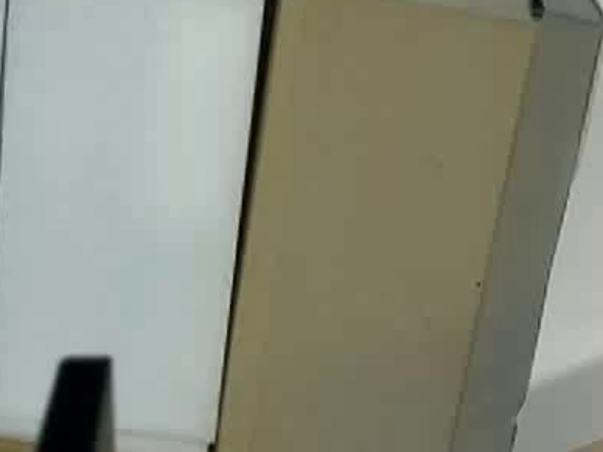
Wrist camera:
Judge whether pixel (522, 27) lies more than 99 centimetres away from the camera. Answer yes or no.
No.
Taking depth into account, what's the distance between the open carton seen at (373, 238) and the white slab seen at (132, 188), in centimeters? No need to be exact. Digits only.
12
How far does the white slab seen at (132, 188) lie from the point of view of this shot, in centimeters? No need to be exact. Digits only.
54
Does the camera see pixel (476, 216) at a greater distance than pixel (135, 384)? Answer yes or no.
No.
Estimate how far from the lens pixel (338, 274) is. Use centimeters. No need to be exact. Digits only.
51
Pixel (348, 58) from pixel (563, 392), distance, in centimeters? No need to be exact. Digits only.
23
